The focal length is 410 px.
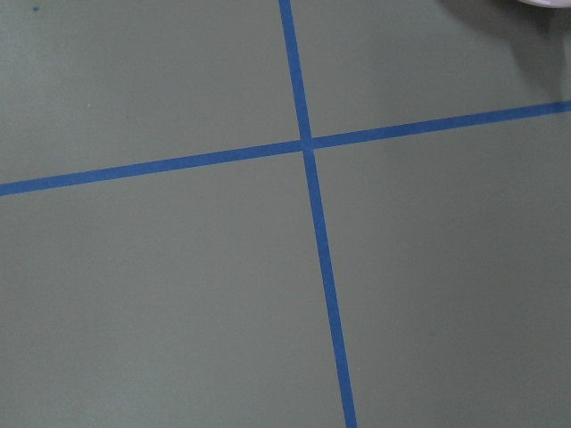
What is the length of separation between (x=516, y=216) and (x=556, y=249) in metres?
0.048

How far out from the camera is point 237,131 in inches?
14.40

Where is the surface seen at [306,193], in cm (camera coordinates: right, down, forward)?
(1.9, -2.0, 36.7)

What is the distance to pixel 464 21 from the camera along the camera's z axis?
37.2cm

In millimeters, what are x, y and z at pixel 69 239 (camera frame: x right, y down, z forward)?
(-188, 21, 360)

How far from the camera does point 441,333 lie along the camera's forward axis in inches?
14.56

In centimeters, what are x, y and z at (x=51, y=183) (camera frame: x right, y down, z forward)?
(-20.4, -2.8, 36.0)

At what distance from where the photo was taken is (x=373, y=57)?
0.370 meters

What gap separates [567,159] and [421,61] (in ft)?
0.524

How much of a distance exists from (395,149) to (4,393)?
1.329ft

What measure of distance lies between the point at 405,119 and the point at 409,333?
0.191m

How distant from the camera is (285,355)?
14.39 inches

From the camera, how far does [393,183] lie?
1.213ft

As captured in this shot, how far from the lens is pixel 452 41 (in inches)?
14.64

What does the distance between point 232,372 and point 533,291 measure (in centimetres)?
28.0

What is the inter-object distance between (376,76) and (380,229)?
0.450 ft

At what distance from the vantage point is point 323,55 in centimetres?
36.9

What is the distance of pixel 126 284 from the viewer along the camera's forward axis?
0.362 meters
